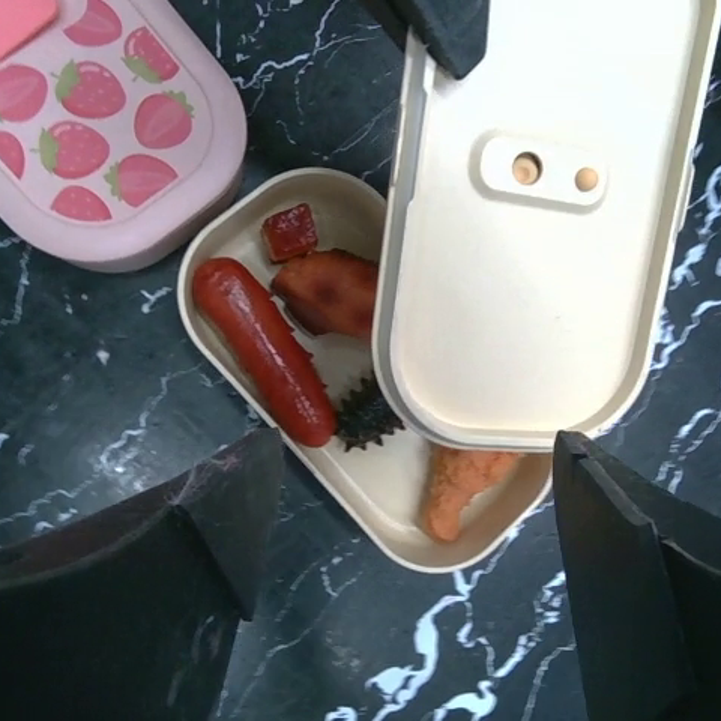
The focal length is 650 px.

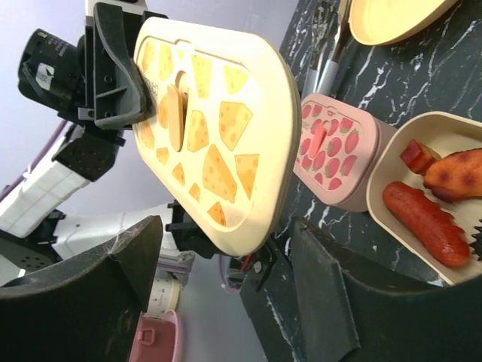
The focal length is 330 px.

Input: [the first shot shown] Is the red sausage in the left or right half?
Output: left
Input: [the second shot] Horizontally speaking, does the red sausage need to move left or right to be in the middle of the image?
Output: left
